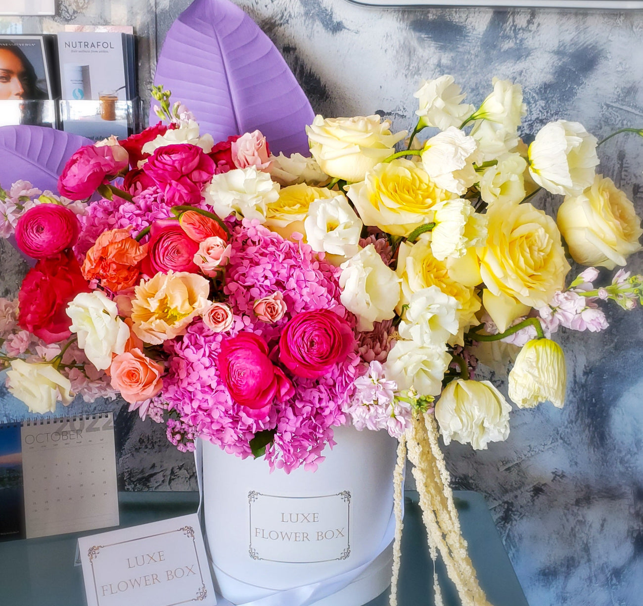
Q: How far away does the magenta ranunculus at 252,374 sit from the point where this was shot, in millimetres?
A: 846
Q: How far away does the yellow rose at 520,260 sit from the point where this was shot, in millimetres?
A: 900
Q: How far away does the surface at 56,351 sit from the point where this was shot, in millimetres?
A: 924
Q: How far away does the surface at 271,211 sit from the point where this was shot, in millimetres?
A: 936
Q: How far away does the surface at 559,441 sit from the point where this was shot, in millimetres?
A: 1329
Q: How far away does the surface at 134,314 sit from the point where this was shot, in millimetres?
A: 882
